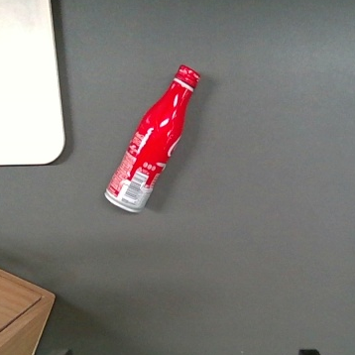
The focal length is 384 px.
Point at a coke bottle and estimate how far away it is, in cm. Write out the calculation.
Pixel: (150, 152)
Edge pixels: (120, 207), (191, 68)
Apparent span = sqrt((191 - 120)^2 + (207 - 68)^2) = 156 px
Real span ≈ 18.6 cm
Distance = focal length * real span / apparent span = 384 * 18.6 / 156 = 45.8 cm
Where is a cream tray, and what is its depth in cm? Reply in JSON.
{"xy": [4, 117], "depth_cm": 50.5}
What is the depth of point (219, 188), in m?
0.51
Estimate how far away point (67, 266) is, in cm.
55.0
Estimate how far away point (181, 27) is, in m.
0.47
